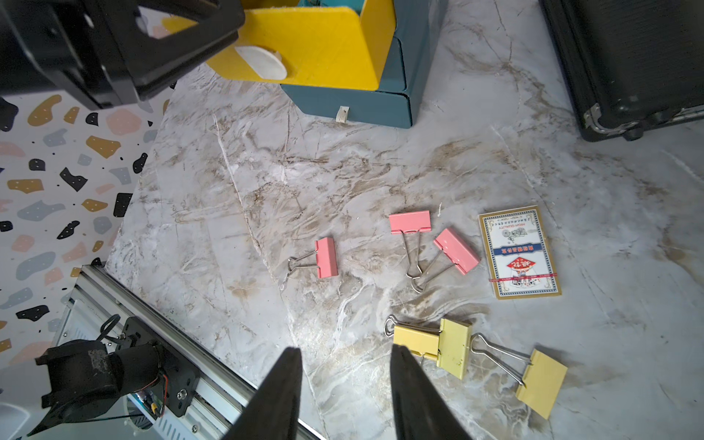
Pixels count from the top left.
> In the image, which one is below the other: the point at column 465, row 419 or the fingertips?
The point at column 465, row 419.
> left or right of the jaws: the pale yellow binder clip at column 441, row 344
Right.
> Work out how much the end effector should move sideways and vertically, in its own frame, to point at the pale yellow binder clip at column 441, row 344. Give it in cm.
10.7cm right, 16.0cm down.
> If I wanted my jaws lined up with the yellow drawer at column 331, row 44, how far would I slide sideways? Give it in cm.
1.2cm left.
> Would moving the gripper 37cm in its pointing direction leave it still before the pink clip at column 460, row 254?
No.
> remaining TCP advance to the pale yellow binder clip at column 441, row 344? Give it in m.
0.133m.
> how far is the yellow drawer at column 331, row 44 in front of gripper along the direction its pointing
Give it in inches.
5.0in.
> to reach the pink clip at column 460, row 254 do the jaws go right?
Yes.
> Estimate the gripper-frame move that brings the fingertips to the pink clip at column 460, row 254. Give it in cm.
13.0cm right, 7.5cm down, 17.8cm forward.
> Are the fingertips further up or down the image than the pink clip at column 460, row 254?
Down.
